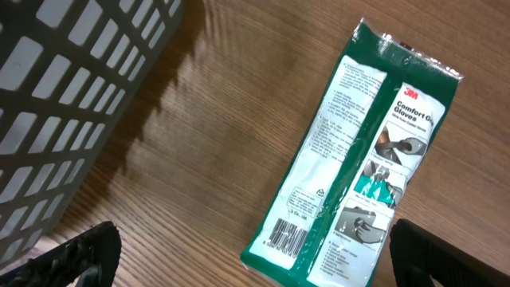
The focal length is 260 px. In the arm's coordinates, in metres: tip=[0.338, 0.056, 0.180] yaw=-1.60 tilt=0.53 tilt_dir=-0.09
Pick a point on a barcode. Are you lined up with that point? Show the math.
Barcode: pixel (288, 237)
Going straight down, the gripper lands at: (249, 187)
Gap right in the image ~ 0.040 m
Gap up in the image ~ -0.050 m
Image right, in the arm's axes = (cos(yaw), sin(yaw)) = (cos(-1.60), sin(-1.60)) = (-0.029, -1.000)
Image up, in the arm's axes = (-sin(yaw), cos(yaw)) = (1.000, -0.029)
Move = gap right * image right + gap up * image up = 0.040 * (-0.029, -1.000) + (-0.050) * (1.000, -0.029) = (-0.051, -0.039) m
Target = tip + move = (0.338, 0.056) + (-0.051, -0.039) = (0.287, 0.017) m
Length of the move = sqrt((-0.051)**2 + (-0.039)**2) = 0.064 m
Lined up (within 0.02 m)? 0.064 >= 0.02, so no
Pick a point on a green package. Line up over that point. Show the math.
Green package: pixel (314, 247)
Going straight down, the gripper lands at: (249, 187)
Gap right in the image ~ 0.068 m
Gap up in the image ~ -0.061 m
Image right, in the arm's axes = (cos(yaw), sin(yaw)) = (cos(-1.60), sin(-1.60)) = (-0.029, -1.000)
Image up, in the arm's axes = (-sin(yaw), cos(yaw)) = (1.000, -0.029)
Move = gap right * image right + gap up * image up = 0.068 * (-0.029, -1.000) + (-0.061) * (1.000, -0.029) = (-0.063, -0.066) m
Target = tip + move = (0.338, 0.056) + (-0.063, -0.066) = (0.275, -0.010) m
Length of the move = sqrt((-0.063)**2 + (-0.066)**2) = 0.091 m
Lined up before moving (within 0.02 m)? 0.091 >= 0.02, so no
